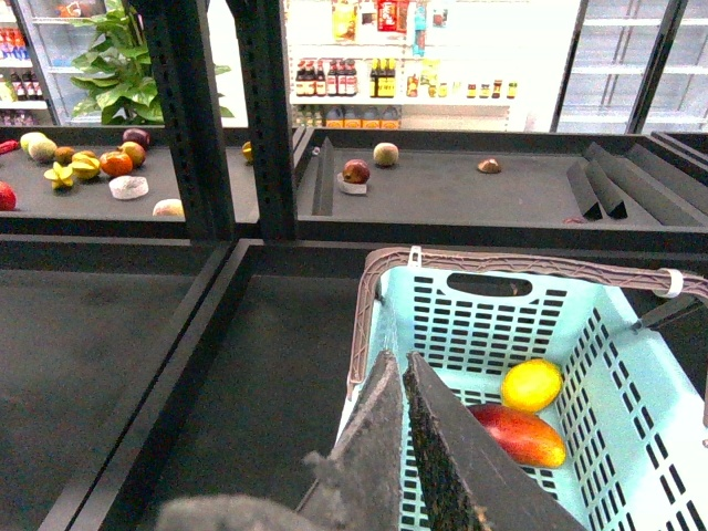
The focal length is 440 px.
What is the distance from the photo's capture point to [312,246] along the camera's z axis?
0.869 m

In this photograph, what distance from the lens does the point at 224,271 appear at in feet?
2.599

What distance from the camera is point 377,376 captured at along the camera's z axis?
0.092 meters

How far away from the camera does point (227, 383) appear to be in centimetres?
64.7

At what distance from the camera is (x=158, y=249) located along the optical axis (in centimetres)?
86.5

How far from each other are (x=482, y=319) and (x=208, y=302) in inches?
16.69

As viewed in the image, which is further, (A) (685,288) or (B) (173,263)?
(B) (173,263)

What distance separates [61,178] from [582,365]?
1.378 m

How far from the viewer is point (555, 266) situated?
348mm

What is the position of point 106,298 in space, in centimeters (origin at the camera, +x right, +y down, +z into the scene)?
(-46.6, 5.1, 82.9)

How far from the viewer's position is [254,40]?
69.2cm

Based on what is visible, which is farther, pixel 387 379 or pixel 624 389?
pixel 624 389

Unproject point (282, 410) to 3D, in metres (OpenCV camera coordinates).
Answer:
(-0.096, 0.190, 0.601)

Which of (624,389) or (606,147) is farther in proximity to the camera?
(606,147)

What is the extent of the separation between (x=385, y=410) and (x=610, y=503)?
465mm

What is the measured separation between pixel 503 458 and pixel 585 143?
174.0cm

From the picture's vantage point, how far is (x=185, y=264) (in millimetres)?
877

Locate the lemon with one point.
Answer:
(531, 385)
